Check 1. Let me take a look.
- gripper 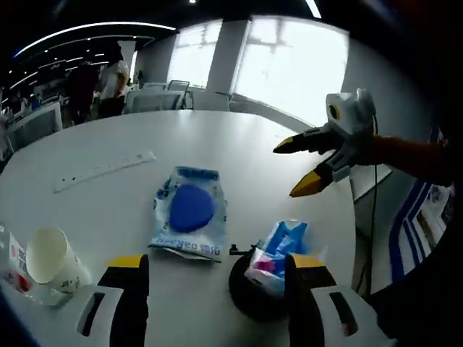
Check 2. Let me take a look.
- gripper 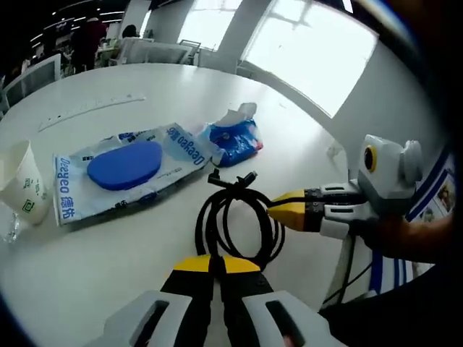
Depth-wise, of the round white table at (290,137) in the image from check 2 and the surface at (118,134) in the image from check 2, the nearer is the surface at (118,134) in the image from check 2.
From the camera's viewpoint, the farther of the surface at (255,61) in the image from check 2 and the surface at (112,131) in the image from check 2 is the surface at (255,61) in the image from check 2.
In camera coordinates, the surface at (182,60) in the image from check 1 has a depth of 310.5 cm.
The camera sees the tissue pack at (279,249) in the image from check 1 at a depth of 19.7 cm.
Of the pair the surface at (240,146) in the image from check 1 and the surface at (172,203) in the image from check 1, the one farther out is the surface at (240,146) in the image from check 1.
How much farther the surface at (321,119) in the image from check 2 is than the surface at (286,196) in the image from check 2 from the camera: 144.6 cm.
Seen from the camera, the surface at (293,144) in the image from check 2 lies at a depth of 44.0 cm.
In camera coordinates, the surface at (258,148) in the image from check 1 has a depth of 61.9 cm.
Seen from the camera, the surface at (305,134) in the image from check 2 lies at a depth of 58.5 cm.
